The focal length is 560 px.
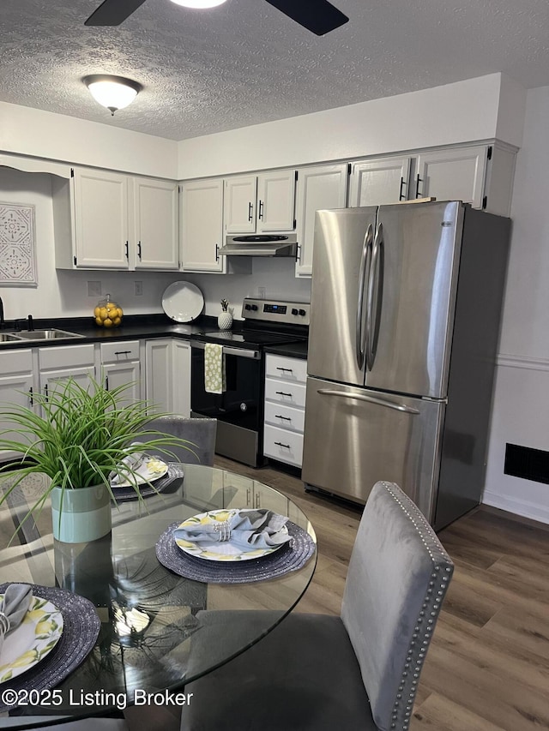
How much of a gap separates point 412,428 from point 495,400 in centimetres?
77

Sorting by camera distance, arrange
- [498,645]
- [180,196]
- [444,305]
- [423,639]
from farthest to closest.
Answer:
1. [180,196]
2. [444,305]
3. [498,645]
4. [423,639]

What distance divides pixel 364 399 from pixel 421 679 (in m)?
1.50

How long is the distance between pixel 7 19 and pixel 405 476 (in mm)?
2908

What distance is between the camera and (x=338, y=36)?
249cm

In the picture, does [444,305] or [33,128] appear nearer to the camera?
[444,305]

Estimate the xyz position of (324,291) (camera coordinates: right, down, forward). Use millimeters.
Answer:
(299, -439, 3324)

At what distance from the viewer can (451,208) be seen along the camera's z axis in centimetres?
274

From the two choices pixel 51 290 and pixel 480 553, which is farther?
pixel 51 290

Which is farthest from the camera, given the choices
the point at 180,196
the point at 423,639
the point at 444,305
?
the point at 180,196

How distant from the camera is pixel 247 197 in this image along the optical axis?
4250 mm

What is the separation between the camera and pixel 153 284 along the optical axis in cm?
513

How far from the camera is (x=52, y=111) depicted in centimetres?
395

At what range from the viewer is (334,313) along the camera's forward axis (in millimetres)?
3281

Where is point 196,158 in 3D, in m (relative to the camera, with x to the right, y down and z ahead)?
(-0.64, -1.71, 4.61)

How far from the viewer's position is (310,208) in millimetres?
3830

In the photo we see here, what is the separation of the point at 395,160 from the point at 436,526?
2.15 meters

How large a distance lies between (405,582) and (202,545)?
53 cm

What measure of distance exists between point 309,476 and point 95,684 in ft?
8.72

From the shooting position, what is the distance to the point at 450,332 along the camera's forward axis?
2.84 meters

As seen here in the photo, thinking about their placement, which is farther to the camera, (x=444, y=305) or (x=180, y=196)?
(x=180, y=196)

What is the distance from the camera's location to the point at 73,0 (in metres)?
2.21

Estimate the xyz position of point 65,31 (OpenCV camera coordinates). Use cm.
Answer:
(-94, -151, 253)
